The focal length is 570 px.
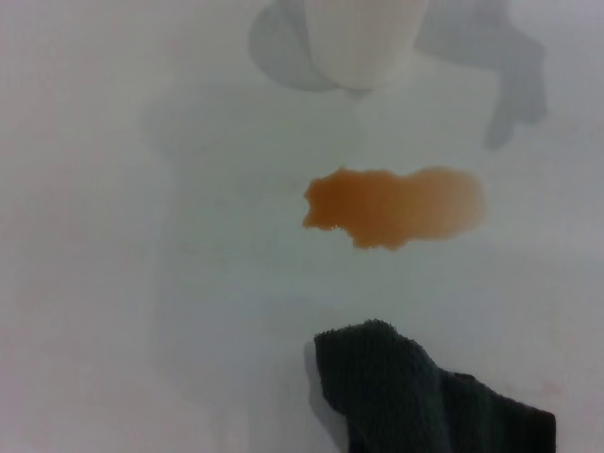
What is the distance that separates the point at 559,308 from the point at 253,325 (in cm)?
12.6

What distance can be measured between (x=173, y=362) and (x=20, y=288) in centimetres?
7.4

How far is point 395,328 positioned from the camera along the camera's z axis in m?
0.234

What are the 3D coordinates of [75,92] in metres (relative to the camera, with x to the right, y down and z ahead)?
(-0.111, -0.069, 0.293)

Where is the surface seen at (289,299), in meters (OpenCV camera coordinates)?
(-0.003, 0.030, 0.240)

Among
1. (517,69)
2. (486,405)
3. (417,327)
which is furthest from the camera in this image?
(517,69)

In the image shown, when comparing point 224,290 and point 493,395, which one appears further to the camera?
point 224,290

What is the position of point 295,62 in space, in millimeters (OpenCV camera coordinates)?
(0, -88, 303)

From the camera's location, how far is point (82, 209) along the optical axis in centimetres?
26.0

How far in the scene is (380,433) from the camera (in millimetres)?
188

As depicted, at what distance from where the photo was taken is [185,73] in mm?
299

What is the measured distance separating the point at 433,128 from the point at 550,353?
0.383ft

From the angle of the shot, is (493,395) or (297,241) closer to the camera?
(493,395)

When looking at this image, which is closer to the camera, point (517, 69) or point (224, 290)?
point (224, 290)

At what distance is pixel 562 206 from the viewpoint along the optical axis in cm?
26.2

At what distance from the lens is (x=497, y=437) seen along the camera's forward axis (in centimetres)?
20.5

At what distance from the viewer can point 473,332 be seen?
0.767 ft

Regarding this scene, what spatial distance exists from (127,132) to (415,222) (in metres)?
0.144

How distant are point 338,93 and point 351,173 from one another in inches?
1.92

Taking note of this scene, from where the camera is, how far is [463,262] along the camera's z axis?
24.8 cm

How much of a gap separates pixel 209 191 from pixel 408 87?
0.116m

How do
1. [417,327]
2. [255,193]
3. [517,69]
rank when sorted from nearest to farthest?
[417,327] < [255,193] < [517,69]

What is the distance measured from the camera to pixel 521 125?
11.18 inches
